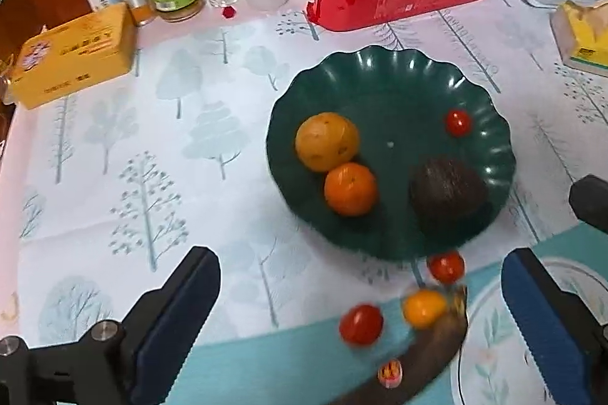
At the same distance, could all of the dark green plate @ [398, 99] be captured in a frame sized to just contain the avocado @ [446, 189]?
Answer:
no
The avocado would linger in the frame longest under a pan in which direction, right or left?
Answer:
right
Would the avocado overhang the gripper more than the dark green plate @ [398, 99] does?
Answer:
no
